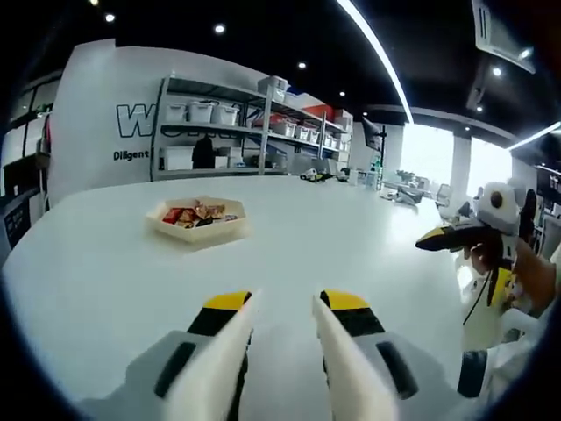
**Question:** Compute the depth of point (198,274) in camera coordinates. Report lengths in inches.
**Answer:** 8.1 inches

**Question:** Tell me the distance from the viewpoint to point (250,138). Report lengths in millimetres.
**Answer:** 2917 millimetres

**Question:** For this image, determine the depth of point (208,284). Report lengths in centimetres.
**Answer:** 19.0 centimetres

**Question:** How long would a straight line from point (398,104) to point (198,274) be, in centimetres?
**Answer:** 567.6 centimetres

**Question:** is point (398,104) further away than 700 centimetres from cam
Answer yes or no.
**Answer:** No

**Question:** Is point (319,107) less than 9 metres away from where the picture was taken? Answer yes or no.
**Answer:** Yes

